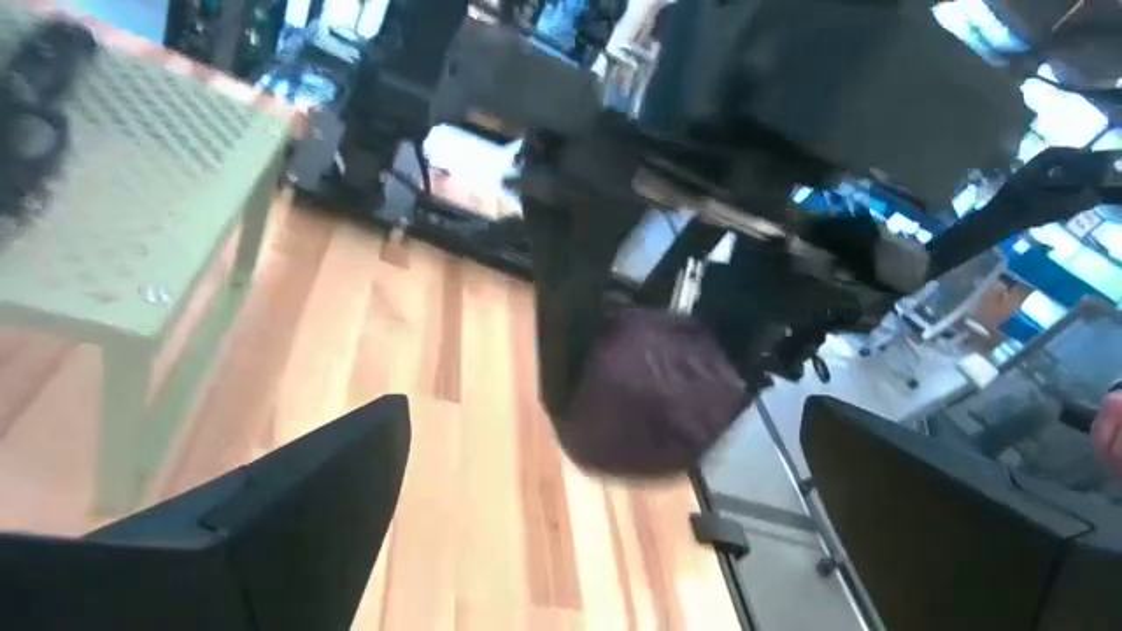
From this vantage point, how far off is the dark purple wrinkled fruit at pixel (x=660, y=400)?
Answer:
0.170 meters
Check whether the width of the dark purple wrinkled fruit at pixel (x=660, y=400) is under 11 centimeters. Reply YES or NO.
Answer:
YES
